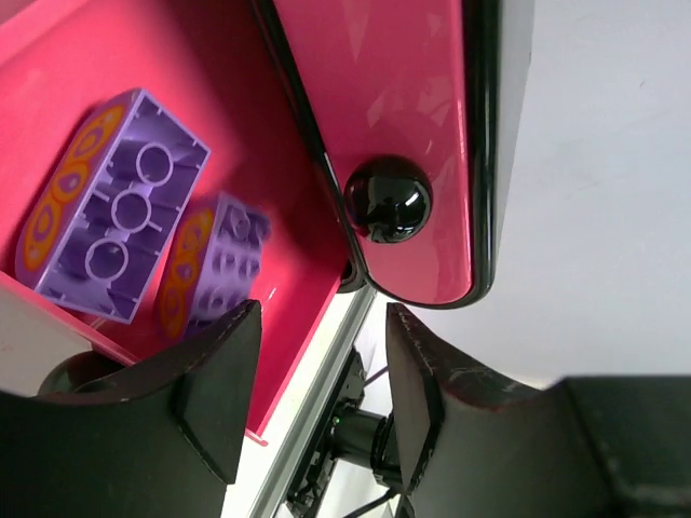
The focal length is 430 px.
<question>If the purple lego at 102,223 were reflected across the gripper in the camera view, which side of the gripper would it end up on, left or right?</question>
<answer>Right</answer>
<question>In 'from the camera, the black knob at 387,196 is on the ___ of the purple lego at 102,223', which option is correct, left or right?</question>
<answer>Right</answer>
